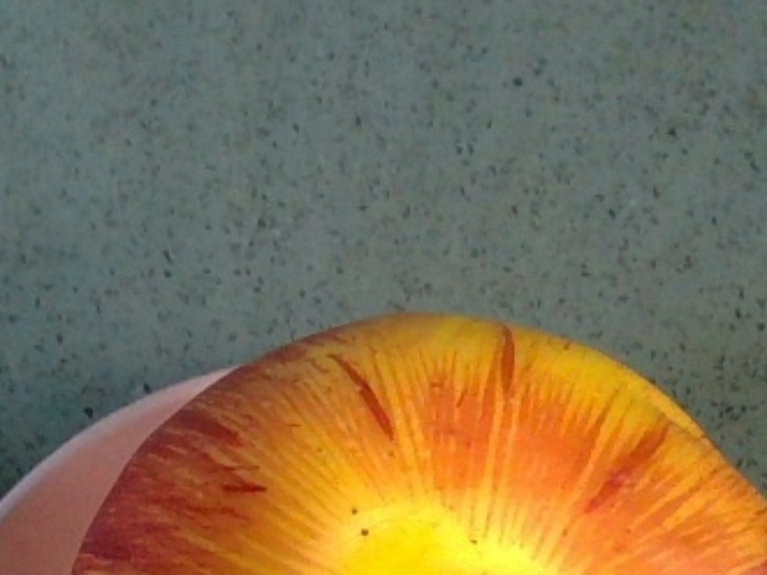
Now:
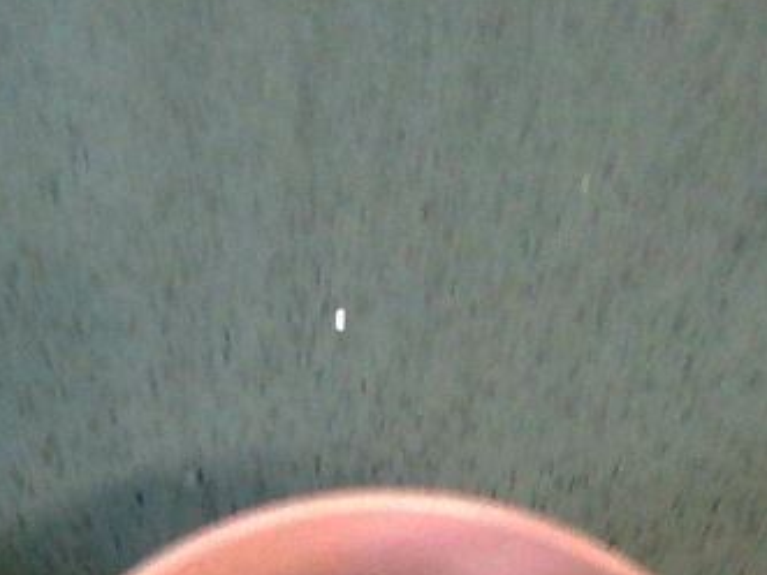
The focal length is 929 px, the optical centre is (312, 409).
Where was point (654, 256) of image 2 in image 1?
[587, 148]
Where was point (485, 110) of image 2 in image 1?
[415, 18]
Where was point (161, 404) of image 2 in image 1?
[105, 323]
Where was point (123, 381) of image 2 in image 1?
[68, 304]
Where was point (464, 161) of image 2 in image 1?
[396, 69]
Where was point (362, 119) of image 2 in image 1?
[293, 36]
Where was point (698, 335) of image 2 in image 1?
[632, 220]
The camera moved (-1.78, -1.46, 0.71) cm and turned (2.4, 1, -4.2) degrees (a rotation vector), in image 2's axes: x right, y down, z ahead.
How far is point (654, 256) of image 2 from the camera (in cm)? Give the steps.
Match in image 1: (587, 148)
Lens distortion: small
Without the rotation = (587, 148) rotated by (-2.4, -1, 4.2) degrees = (583, 211)
Disparity in x = 583 − 654 = -71 px
Pixels from centre = 583 − 312 = 271 px
Depth = (focal length × move right − pixels from centre × move ahead) / disparity = (929 × (-1.78) − 271 × 0.71) / (-71) = (-1653.62 − 192.41) / (-71) = -1846.03 / (-71) = 26.0 cm
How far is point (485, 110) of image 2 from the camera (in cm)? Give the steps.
Match in image 1: (415, 18)
Lens distortion: small
Without the rotation = (415, 18) rotated by (-2.4, -1, 4.2) degrees = (423, 72)
Disparity in x = 423 − 485 = -62 px
Pixels from centre = 423 − 312 = 111 px
Depth = (focal length × move right − pixels from centre × move ahead) / disparity = (929 × (-1.78) − 111 × 0.71) / (-62) = (-1653.62 − 78.81) / (-62) = -1732.43 / (-62) = 27.9 cm
